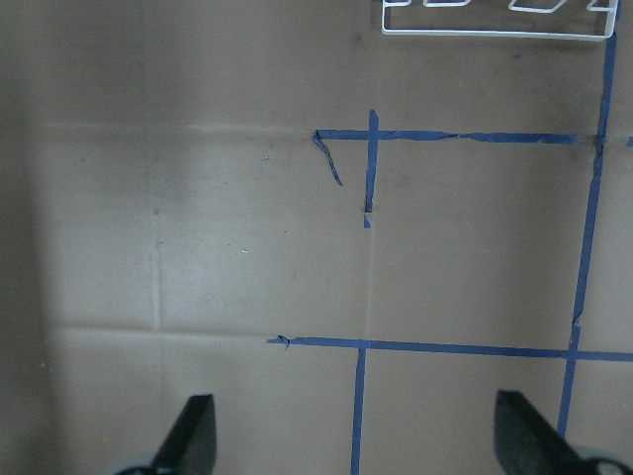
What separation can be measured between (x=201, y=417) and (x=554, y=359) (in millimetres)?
503

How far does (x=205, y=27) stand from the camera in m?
0.49

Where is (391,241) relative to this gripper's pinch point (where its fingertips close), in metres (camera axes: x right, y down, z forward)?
(0.069, -0.053, 0.353)

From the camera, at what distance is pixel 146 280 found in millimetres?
544

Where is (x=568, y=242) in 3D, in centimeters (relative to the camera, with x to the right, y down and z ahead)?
(27.1, 0.6, 49.9)

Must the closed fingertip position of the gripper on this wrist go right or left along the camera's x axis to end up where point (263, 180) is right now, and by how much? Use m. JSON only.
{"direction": "left", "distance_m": 0.073}

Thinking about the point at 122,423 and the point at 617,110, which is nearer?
the point at 617,110

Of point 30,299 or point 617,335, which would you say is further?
point 30,299

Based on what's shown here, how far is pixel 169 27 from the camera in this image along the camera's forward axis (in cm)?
49.1

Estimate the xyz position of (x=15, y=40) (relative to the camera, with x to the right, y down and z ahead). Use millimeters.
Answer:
(-336, -219, 505)

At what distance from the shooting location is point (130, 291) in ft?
1.80

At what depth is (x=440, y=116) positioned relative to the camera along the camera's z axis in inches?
19.13

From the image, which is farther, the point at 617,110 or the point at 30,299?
the point at 30,299

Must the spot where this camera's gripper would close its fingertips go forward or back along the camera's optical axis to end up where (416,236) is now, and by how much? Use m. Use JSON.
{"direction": "forward", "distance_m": 0.350}

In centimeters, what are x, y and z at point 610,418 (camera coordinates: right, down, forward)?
(33.9, 21.0, 53.0)

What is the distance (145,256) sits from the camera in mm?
539

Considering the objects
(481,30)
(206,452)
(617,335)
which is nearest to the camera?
(206,452)

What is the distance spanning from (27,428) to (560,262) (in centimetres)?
68.5

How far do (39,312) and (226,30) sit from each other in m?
0.40

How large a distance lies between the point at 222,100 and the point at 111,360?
0.34m

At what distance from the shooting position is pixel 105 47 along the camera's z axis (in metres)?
0.50

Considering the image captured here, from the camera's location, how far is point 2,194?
0.54 metres

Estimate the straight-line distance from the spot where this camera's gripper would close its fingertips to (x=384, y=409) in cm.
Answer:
42.1

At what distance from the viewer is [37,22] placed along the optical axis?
19.67 inches

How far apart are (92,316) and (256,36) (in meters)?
0.38

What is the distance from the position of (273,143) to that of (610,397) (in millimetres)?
480

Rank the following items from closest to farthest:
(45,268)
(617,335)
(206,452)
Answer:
(206,452) → (617,335) → (45,268)
